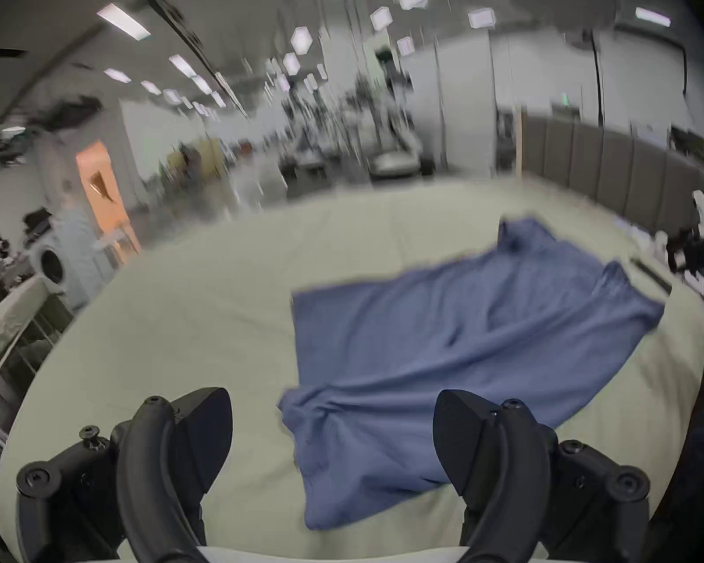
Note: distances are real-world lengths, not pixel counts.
### Q: distance between pixel [293, 155] and pixel [339, 303]?
roughly 377.1cm

### how far apart pixel [492, 85] and pixel [444, 484]
roughly 319.5cm

### In terms of distance from the camera, by what margin does pixel [492, 85] exceed pixel [246, 307]?
roughly 144.8cm

### Who's farther from the camera here, pixel [547, 247] or pixel [293, 155]?
pixel [293, 155]

### Estimate depth: pixel [339, 303].
roughly 39.5cm

### Judging by depth only, is pixel [451, 294] nearer to the viewer than pixel [444, 484]? Reply YES or NO.
NO

### How much is the distance from pixel [451, 294] to pixel [246, 307]?
roughly 34.8cm

